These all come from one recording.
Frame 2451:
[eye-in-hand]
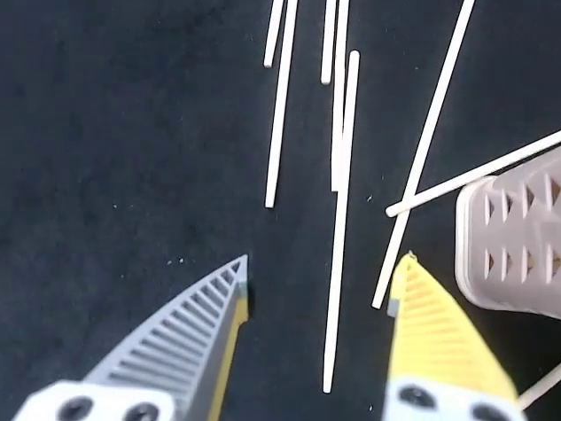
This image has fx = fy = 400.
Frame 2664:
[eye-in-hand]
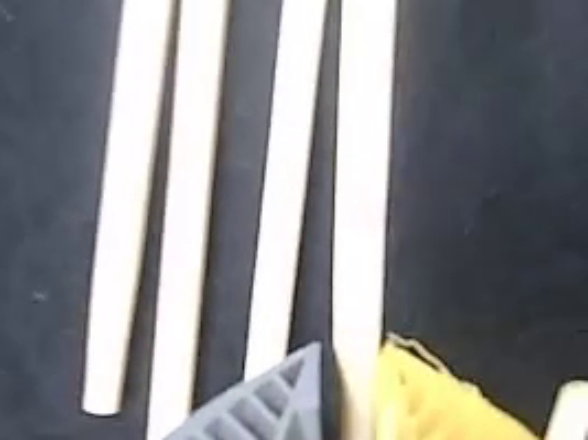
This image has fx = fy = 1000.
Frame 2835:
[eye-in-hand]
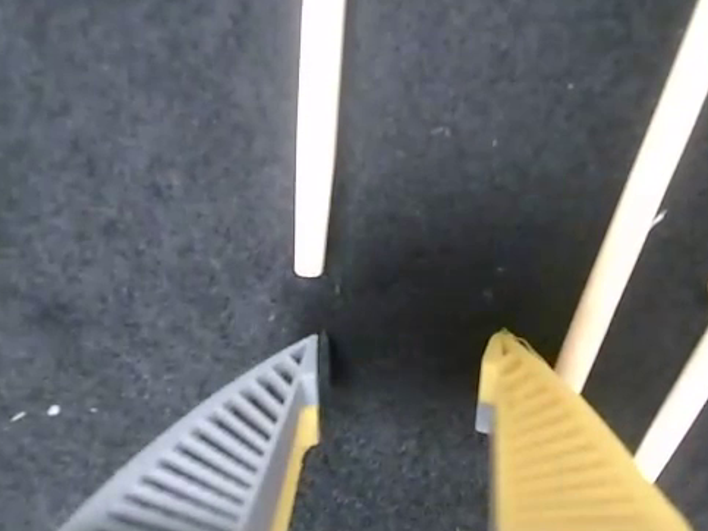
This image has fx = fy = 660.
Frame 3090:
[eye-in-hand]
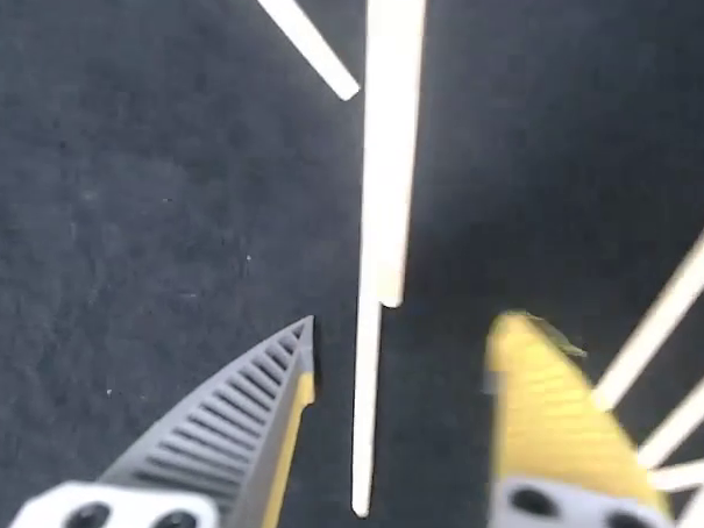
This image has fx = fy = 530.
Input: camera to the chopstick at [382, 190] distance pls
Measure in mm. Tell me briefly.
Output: 136 mm, roughly.
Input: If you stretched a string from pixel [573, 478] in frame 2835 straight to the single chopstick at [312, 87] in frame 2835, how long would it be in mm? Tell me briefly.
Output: ~66 mm
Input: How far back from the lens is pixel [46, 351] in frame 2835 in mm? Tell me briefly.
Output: I'd say 119 mm.
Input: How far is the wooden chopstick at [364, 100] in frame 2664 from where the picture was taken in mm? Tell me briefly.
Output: About 138 mm.
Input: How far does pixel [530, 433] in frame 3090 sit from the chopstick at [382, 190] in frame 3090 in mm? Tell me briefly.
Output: They're about 70 mm apart.
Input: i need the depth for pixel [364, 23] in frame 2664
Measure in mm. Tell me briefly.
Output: 136 mm.
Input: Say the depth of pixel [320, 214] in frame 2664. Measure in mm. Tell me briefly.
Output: Around 144 mm.
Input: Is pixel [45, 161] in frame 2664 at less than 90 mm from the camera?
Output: no
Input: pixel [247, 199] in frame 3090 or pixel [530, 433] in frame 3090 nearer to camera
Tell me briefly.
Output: The closer one is pixel [530, 433] in frame 3090.
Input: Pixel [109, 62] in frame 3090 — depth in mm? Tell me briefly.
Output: It's roughly 123 mm from the lens.
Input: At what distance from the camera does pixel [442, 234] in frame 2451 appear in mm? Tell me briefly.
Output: Estimated at 228 mm.
